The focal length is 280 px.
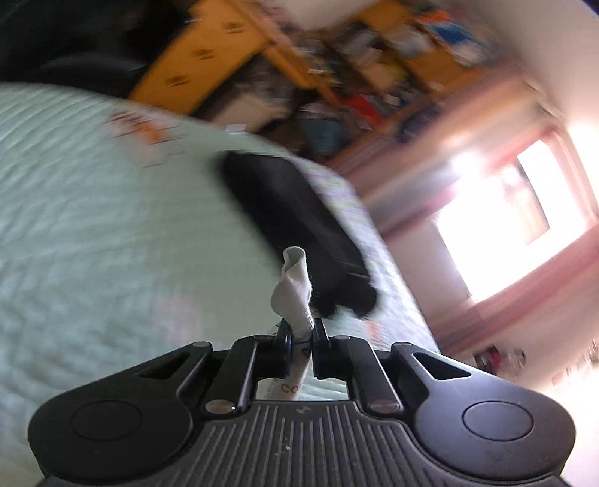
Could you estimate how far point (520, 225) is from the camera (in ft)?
6.905

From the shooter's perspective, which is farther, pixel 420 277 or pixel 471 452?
pixel 420 277

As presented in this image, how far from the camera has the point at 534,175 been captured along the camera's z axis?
75.40 inches

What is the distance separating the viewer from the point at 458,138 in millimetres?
1866

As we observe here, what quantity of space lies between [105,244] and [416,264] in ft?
7.787

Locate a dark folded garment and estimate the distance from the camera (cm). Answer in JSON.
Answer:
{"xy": [295, 224], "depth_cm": 46.0}

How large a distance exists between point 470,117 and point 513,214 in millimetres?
1024

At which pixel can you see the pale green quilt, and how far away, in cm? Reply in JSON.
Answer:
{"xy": [93, 224], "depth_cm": 21.1}

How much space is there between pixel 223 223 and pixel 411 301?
1.305 meters

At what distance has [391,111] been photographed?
1777mm

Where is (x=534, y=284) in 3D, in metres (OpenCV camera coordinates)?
(2.069, 0.240, 1.874)

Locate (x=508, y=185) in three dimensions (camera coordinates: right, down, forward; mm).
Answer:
(1918, -675, 2054)

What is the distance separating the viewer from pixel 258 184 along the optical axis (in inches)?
17.08

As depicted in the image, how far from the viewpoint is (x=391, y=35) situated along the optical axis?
1571mm

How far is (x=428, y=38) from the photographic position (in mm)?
1495

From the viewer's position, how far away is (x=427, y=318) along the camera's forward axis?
230.7 centimetres

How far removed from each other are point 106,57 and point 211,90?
625 millimetres

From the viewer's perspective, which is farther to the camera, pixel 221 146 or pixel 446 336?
pixel 446 336

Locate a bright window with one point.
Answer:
[505, 213]

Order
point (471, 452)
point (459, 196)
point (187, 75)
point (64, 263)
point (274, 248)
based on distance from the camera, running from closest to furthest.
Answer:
point (471, 452), point (64, 263), point (274, 248), point (187, 75), point (459, 196)
